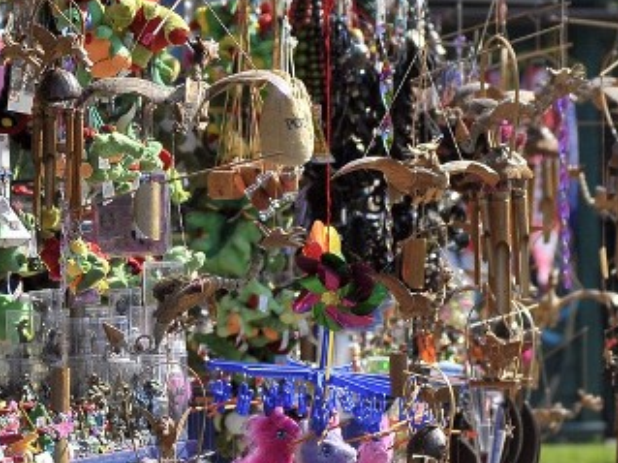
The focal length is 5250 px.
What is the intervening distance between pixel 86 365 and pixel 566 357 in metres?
13.7

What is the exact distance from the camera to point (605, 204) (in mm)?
15278

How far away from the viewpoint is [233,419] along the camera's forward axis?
14311mm

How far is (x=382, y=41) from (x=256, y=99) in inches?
83.0

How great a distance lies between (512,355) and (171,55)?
223 cm

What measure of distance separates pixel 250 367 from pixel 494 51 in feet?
8.06

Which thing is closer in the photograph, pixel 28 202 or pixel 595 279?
pixel 28 202

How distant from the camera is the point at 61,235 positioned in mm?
12667

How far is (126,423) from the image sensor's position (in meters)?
12.9

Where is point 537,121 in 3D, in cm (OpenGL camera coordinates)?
(66, 32, -1522)

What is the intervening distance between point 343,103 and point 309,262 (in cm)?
143

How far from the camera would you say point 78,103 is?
474 inches

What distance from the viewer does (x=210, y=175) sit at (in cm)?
1336

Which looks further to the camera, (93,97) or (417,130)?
(417,130)

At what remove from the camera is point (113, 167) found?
13570 millimetres

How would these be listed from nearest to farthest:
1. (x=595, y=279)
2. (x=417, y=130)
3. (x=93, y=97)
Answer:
(x=93, y=97), (x=417, y=130), (x=595, y=279)

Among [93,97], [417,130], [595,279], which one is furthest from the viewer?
[595,279]

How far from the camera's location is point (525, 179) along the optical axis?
14.1 m

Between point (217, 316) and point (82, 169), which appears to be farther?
point (217, 316)

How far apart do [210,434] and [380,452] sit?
1.75 ft

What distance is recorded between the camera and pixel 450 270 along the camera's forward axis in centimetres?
1516

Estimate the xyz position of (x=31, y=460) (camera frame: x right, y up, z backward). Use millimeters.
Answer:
(-587, -485, -11118)

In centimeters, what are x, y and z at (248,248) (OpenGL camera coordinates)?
(-18, -5, -1606)
